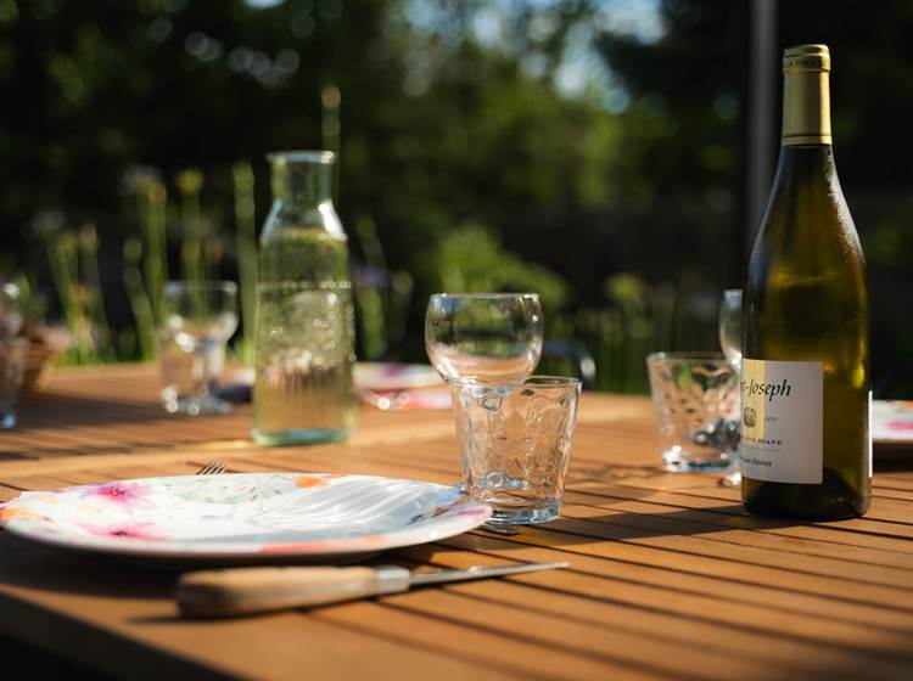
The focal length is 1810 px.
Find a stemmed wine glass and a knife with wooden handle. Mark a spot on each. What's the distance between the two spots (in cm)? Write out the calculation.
Stemmed wine glass: pixel (734, 359), depth: about 136.9 cm
Knife with wooden handle: pixel (312, 585), depth: about 92.9 cm
Offset in the image plane: about 30.6 cm
Depth offset = 136.9 - 92.9 = 44.0 cm
Straight-line distance = sqrt(offset in the image plane^2 + depth offset^2) = sqrt(30.6^2 + 44.0^2) = 53.6 cm
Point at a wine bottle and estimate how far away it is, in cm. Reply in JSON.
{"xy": [807, 322], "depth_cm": 117.7}
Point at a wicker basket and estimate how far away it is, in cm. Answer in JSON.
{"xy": [43, 356], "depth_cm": 190.5}
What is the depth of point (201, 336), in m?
1.745
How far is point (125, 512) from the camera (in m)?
1.099
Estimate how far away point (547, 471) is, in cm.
112.7
